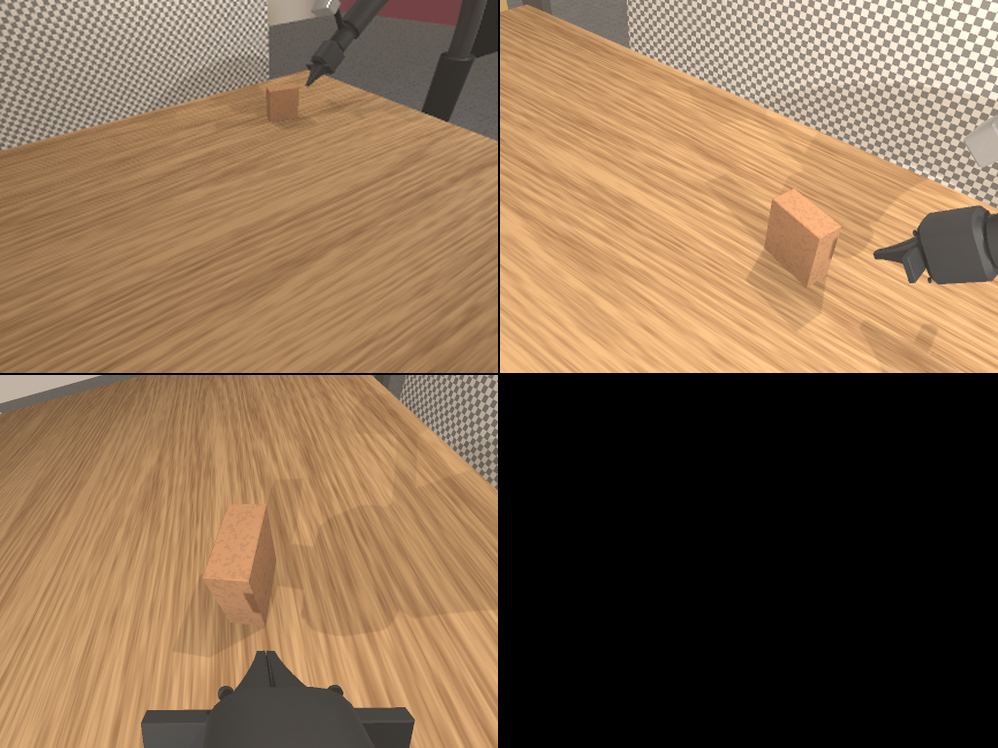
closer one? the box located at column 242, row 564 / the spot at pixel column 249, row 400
the box located at column 242, row 564
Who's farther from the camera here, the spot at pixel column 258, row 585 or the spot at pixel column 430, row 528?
the spot at pixel column 430, row 528
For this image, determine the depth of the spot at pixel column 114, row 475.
15.4 inches
